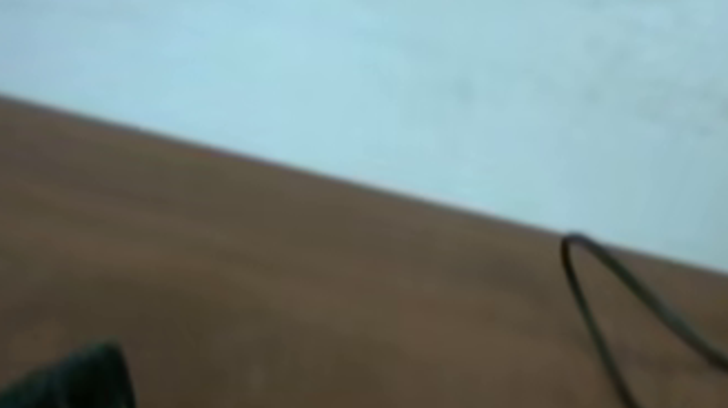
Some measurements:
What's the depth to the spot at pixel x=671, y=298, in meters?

0.49 m

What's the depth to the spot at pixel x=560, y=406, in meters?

0.41 m

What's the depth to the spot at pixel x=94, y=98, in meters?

0.60 m

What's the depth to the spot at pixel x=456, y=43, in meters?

0.49 m

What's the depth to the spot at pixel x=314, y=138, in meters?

0.56 m

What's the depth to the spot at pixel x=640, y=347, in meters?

0.45 m

